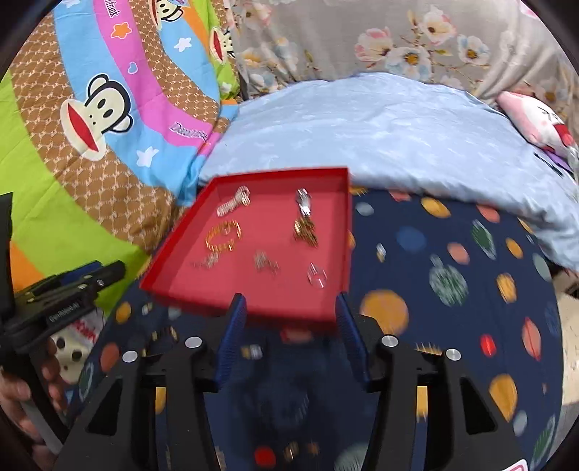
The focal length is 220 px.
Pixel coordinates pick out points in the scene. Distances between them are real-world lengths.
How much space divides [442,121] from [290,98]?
1.882 ft

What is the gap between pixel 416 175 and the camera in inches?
12.06

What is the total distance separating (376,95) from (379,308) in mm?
826

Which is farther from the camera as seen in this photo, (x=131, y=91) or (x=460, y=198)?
(x=131, y=91)

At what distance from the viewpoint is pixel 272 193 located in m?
0.386

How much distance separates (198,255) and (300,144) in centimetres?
29.5

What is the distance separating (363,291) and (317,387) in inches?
4.46

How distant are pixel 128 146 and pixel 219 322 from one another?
512 mm

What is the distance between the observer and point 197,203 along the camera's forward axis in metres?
0.346

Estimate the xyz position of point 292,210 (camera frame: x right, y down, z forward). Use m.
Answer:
(0.004, -0.053, 0.351)

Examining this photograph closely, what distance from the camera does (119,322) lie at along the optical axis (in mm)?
256

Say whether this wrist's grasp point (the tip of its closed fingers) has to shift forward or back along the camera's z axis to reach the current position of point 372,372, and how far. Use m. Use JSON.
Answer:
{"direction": "back", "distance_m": 0.064}

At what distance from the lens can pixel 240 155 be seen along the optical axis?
1.439 feet

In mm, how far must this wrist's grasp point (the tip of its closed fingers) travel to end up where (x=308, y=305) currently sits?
112

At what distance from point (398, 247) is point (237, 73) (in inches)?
39.35

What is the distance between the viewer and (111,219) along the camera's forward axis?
314mm

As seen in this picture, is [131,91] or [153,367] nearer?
[153,367]

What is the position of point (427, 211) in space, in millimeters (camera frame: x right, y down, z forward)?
(208, -49, 295)

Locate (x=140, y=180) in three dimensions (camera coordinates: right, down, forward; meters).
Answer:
(-0.323, -0.137, 0.392)

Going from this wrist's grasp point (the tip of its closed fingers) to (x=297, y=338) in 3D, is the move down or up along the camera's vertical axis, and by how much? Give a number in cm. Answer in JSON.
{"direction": "down", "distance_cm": 5.9}

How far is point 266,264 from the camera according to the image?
0.939ft

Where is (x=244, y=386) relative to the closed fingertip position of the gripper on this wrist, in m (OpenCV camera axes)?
(-0.047, 0.103, 0.056)

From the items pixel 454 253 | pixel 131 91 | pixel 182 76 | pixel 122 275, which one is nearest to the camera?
pixel 122 275

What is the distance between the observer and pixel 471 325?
0.172m

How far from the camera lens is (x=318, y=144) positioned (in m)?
0.417

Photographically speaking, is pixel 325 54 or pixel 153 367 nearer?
pixel 153 367

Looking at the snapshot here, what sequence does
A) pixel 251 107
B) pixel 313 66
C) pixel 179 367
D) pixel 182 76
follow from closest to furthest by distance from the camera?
pixel 179 367
pixel 182 76
pixel 251 107
pixel 313 66
